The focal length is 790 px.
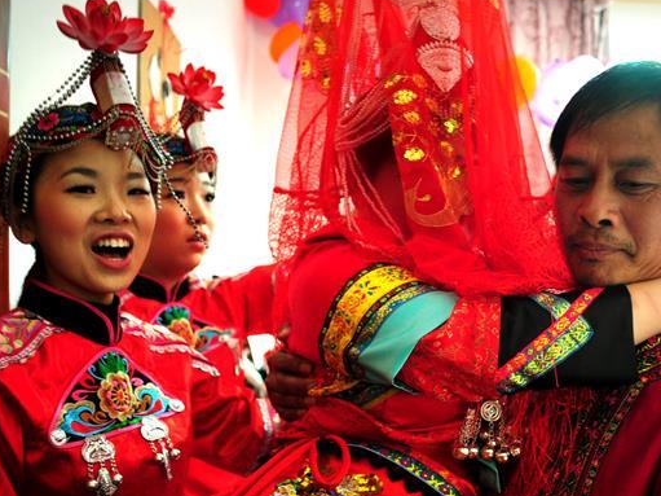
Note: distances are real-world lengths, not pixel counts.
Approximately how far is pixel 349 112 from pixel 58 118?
46cm

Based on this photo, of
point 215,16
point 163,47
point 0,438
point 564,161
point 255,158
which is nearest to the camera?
point 0,438

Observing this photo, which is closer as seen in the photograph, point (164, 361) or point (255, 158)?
point (164, 361)

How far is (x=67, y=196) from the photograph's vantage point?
125cm

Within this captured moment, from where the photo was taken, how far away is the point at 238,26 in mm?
5355

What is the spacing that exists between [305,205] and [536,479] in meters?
0.53

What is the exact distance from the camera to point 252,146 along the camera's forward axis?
586 centimetres

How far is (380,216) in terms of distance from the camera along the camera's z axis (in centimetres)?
116

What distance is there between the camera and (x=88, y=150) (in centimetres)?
126

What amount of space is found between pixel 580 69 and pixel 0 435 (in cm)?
425

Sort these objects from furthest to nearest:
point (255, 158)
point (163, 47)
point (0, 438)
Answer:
point (255, 158), point (163, 47), point (0, 438)

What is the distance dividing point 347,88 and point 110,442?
63cm

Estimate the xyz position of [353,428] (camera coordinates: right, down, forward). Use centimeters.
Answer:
(3, 26, 111)

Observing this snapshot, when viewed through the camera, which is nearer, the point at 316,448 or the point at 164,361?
the point at 316,448

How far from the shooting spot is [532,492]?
3.65ft

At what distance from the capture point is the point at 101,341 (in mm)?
1257

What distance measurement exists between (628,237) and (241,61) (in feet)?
15.1

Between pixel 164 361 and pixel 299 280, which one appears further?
pixel 164 361

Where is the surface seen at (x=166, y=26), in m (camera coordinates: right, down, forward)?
(-0.64, -0.85, 3.13)

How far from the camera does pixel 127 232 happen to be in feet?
4.22

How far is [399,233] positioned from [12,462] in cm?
62

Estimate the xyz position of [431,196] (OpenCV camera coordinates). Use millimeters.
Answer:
(137, -69, 1087)

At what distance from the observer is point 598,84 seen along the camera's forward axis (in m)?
1.23
